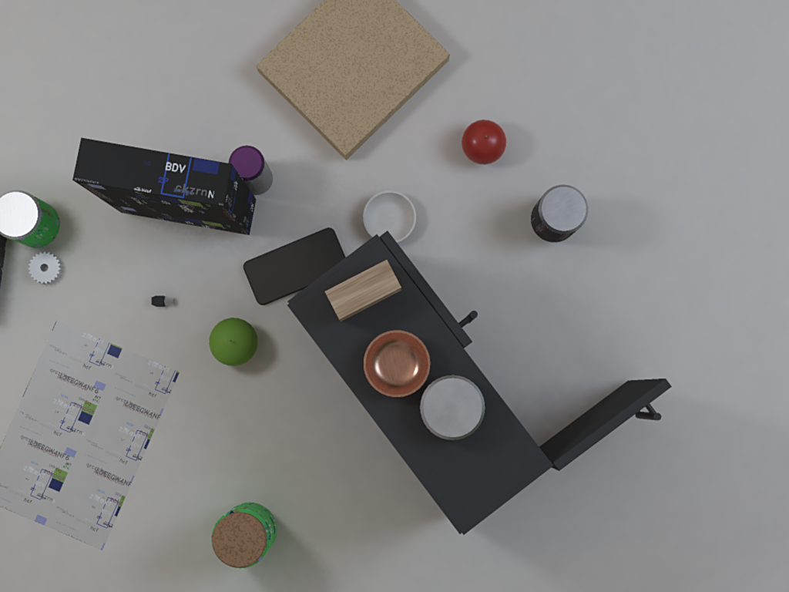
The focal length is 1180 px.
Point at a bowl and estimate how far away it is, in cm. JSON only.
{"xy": [397, 363], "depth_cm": 158.9}
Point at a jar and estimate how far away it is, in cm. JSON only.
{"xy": [244, 535], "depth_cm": 169.5}
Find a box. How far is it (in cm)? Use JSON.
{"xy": [166, 186], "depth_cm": 157.9}
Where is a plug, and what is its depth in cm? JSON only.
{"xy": [162, 301], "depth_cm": 184.4}
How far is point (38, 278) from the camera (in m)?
1.842
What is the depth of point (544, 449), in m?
1.762
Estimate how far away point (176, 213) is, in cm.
175.1
